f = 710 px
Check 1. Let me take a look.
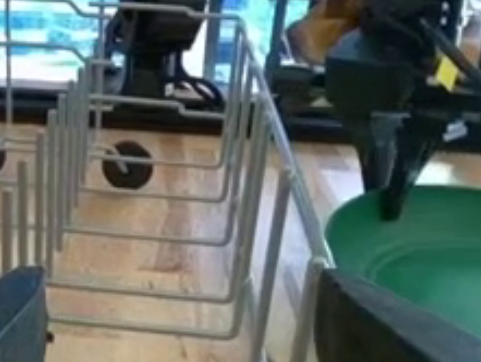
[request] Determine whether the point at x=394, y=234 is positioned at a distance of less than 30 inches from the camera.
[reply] yep
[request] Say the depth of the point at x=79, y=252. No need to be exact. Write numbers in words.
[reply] eighteen inches
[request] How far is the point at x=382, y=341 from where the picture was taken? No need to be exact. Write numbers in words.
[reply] three inches
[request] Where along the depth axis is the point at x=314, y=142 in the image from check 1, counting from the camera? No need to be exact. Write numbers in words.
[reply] twenty-eight inches
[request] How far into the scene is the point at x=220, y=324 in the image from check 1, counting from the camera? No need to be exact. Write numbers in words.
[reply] sixteen inches
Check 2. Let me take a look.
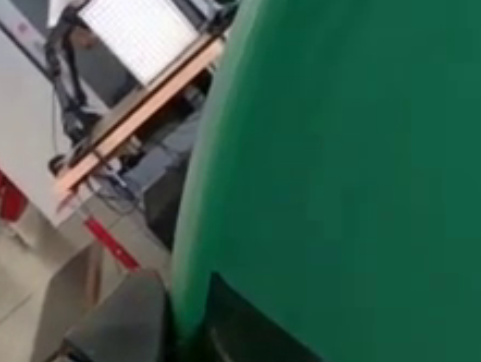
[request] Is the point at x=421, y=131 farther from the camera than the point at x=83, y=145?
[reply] nope
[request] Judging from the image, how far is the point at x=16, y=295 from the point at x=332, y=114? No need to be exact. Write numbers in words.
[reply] one hundred ninety-six inches
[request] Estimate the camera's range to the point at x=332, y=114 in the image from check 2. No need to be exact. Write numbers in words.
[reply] five inches
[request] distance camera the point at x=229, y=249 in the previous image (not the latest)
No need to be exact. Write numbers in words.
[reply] nineteen inches
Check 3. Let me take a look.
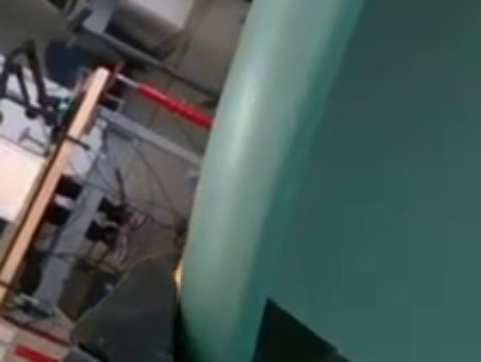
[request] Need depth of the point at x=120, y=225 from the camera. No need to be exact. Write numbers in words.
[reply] one hundred thirty-five inches
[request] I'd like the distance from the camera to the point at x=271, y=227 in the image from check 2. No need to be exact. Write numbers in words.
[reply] five inches
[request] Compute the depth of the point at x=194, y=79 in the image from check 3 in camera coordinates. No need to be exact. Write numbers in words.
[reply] one hundred thirty-nine inches
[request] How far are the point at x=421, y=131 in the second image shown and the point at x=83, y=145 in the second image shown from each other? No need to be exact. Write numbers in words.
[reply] one hundred fifteen inches
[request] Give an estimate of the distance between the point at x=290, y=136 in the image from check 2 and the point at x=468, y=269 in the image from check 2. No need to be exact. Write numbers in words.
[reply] two inches
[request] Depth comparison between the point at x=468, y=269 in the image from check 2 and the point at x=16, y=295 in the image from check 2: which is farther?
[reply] the point at x=16, y=295 in the image from check 2
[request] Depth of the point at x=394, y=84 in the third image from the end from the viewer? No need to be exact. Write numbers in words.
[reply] eighteen inches
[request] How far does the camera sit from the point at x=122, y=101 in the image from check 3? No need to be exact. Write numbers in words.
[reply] one hundred thirty-one inches
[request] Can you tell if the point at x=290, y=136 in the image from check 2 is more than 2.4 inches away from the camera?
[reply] yep
